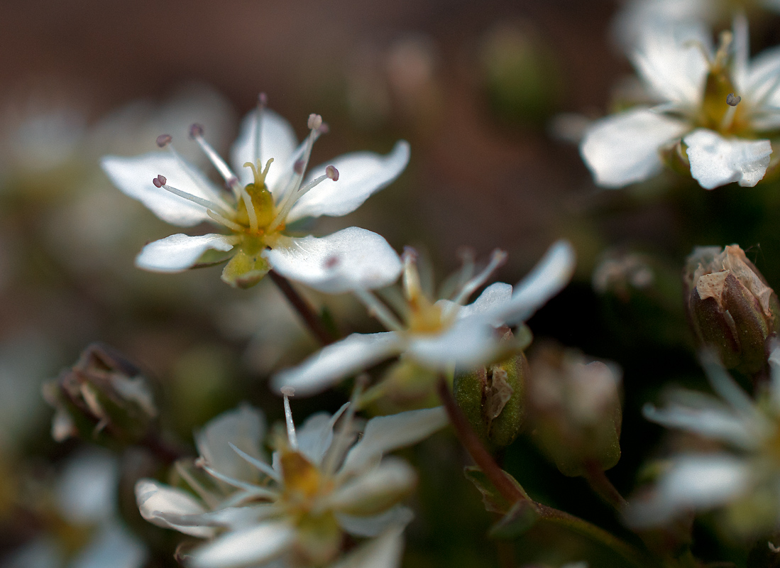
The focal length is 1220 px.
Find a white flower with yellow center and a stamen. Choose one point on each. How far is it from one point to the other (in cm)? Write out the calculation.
White flower with yellow center: pixel (264, 207), depth ≈ 4.5 cm
Stamen: pixel (345, 427), depth ≈ 4.0 cm
Gap in the image plane ≈ 0.8 cm
Depth gap = 4.5 − 4.0 = 0.5 cm
Straight-line distance = √(gap in the image plane² + depth gap²) = √(0.8² + 0.5²) = 0.9 cm
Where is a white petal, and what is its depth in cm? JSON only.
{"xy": [337, 261], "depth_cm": 4.1}
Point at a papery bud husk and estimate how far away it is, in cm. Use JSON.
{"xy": [574, 410], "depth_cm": 3.7}
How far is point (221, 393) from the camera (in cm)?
5.9
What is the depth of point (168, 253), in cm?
4.2
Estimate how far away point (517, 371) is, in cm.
4.1
